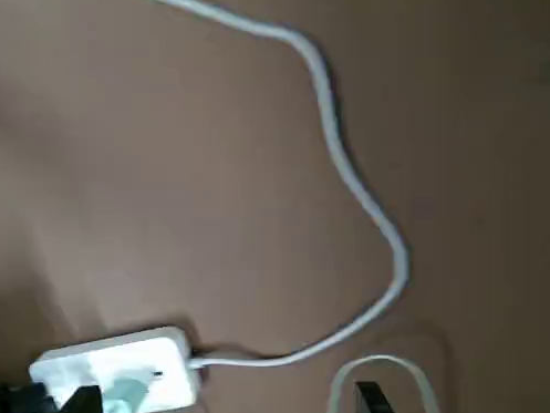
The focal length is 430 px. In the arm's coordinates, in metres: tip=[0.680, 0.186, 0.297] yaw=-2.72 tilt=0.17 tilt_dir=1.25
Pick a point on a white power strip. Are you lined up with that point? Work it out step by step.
White power strip: pixel (153, 355)
Going straight down, the gripper lands at: (281, 222)
Gap right in the picture ≈ -0.136 m
Gap up in the picture ≈ -0.142 m
Picture right, in the arm's axes = (cos(yaw), sin(yaw)) = (cos(-2.72), sin(-2.72)) = (-0.912, -0.409)
Picture up, in the arm's axes = (-sin(yaw), cos(yaw)) = (0.409, -0.912)
Move = gap right × picture right + gap up × picture up = -0.136 × (-0.912, -0.409) + (-0.142) × (0.409, -0.912) = (0.066, 0.185) m
Goal = tip + move = (0.680, 0.186) + (0.066, 0.185) = (0.746, 0.371) m
Distance to move = √(0.066² + 0.185²) = 0.196 m
Lined up (within 0.02 m)? 0.196 ≥ 0.02, so no
